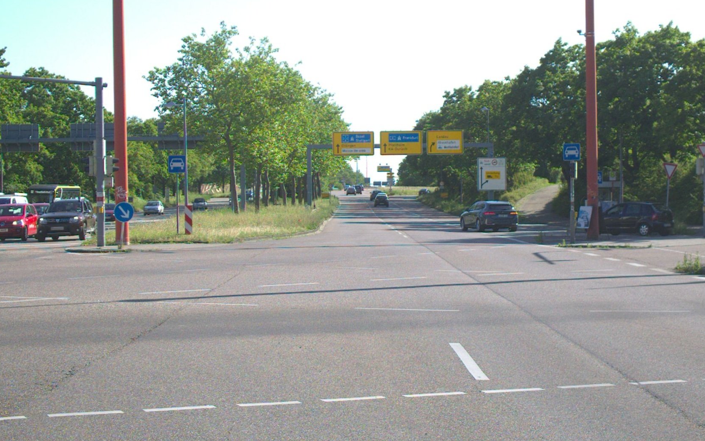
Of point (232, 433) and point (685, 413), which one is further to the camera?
point (685, 413)

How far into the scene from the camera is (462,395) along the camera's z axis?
11.8 meters

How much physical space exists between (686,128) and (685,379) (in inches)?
2533

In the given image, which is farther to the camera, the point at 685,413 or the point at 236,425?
the point at 685,413

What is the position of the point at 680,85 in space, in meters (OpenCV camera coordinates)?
(16.20, -6.61, 72.27)

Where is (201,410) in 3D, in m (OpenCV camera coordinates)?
(-1.12, 1.40, 10.85)

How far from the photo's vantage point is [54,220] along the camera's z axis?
179 ft

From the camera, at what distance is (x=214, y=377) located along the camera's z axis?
12.8 m

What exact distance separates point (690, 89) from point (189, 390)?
2516 inches

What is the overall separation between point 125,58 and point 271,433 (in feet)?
128

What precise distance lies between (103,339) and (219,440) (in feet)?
21.6

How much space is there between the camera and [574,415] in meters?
10.8

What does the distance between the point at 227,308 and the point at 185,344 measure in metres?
4.88

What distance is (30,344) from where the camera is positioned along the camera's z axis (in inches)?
606

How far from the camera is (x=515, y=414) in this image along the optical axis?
10.8m

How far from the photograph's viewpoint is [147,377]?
12.7m

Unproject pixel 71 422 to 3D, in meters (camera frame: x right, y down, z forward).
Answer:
(-1.99, 1.42, 10.29)

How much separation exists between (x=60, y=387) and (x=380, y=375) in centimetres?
283

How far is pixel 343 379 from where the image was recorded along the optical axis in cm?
1258

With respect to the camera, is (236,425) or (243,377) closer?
(236,425)

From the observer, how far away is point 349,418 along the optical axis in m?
10.6

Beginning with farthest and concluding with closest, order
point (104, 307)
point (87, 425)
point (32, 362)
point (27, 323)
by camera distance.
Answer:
point (104, 307), point (27, 323), point (32, 362), point (87, 425)

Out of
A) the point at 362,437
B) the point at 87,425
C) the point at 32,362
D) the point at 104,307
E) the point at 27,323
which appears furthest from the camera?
the point at 104,307
